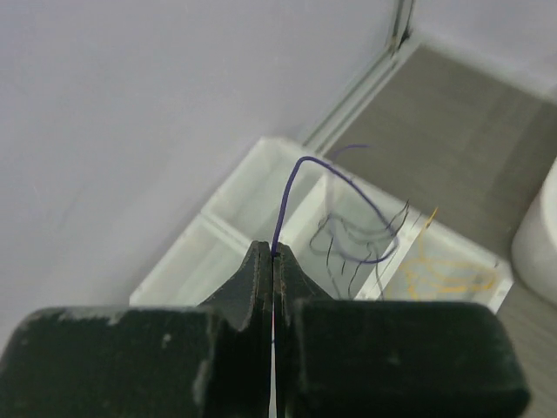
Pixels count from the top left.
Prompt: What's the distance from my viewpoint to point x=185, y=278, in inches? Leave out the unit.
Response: 20.0

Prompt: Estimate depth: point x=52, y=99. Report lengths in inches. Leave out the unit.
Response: 10.2

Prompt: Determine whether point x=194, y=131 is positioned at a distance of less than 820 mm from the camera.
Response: Yes.

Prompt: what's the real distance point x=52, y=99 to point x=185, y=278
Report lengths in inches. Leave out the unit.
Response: 12.3

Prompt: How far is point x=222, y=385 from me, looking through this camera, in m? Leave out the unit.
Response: 0.040

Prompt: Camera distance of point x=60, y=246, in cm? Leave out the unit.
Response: 34.7

